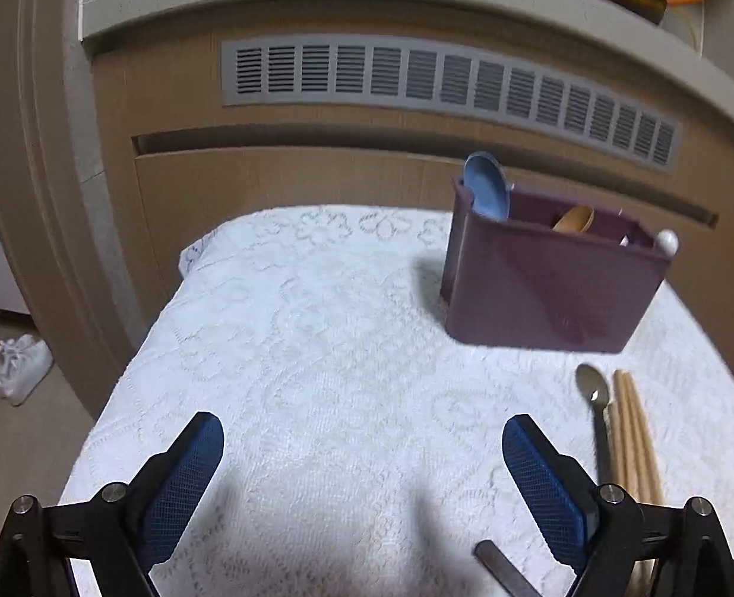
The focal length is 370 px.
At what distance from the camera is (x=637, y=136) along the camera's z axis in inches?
13.28

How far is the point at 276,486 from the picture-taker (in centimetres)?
17.4

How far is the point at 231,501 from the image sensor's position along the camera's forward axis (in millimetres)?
163

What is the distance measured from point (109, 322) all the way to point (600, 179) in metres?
0.716

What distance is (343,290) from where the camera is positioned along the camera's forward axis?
1.045ft

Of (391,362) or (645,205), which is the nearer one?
(391,362)

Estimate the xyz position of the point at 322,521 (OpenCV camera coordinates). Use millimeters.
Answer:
(-22, 113, 160)

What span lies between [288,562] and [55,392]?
107.9 cm

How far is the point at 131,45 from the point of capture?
30.0 cm

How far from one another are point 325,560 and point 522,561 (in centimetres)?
10.2

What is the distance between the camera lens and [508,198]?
0.879 feet

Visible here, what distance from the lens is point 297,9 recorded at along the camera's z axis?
29.3cm

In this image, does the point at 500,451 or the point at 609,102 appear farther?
the point at 609,102

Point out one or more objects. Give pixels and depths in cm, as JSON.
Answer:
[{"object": "blue spoon", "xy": [484, 185], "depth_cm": 26.9}, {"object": "wooden spoon", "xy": [573, 220], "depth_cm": 24.0}, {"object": "purple utensil holder", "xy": [550, 290], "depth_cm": 23.9}, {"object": "white-tipped utensil", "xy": [667, 240], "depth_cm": 21.1}]

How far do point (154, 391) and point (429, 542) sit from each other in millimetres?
197

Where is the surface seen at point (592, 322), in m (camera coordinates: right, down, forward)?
(0.182, 0.018, 0.254)

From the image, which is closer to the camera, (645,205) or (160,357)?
(160,357)

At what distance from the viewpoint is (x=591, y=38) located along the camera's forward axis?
0.871 feet
